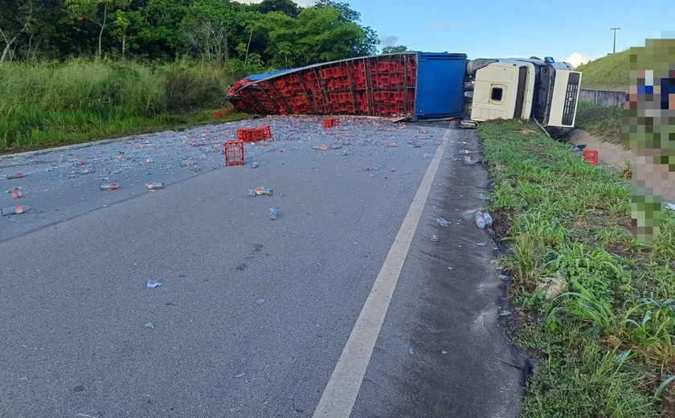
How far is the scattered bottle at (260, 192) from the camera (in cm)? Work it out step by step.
Edge pixels: (248, 192), (272, 191)
Physical size ≈ 34.9 cm
Size in pixels = sqrt((272 - 248)^2 + (192 - 191)^2) = 24 px
Focal length ≈ 470 px
Depth = focal length * physical size / size in pixels = 470 * 34.9 / 24 = 683.5 cm
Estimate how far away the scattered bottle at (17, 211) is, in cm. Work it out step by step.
Edge pixels: (1, 212), (29, 208)
Physical size ≈ 34.0 cm
Size in pixels = sqrt((29 - 1)^2 + (212 - 208)^2) = 28 px
Depth = focal length * physical size / size in pixels = 470 * 34.0 / 28 = 570.7 cm
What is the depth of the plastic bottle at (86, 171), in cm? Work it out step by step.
Edge pixels: (76, 171), (96, 170)
Physical size ≈ 34.7 cm
Size in pixels = sqrt((96 - 76)^2 + (171 - 170)^2) = 20 px
Depth = focal length * physical size / size in pixels = 470 * 34.7 / 20 = 815.5 cm
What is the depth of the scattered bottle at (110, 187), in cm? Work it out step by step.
Edge pixels: (98, 187), (120, 186)
Physical size ≈ 31.9 cm
Size in pixels = sqrt((120 - 98)^2 + (187 - 186)^2) = 22 px
Depth = focal length * physical size / size in pixels = 470 * 31.9 / 22 = 681.5 cm
